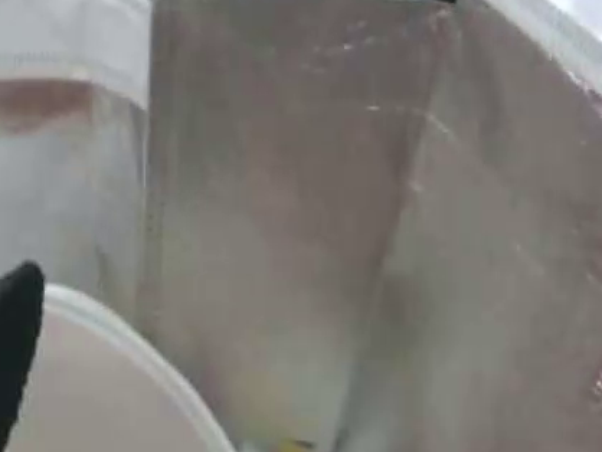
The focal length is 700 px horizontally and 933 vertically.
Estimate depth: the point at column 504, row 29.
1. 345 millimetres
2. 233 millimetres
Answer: 2
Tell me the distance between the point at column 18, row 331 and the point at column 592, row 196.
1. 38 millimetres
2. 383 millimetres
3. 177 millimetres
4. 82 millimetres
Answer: 3
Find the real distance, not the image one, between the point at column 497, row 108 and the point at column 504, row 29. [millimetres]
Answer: 20 millimetres
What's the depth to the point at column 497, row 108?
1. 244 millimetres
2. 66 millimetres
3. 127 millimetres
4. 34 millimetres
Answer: 1
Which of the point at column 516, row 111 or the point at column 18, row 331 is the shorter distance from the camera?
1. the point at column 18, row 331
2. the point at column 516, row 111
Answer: 1
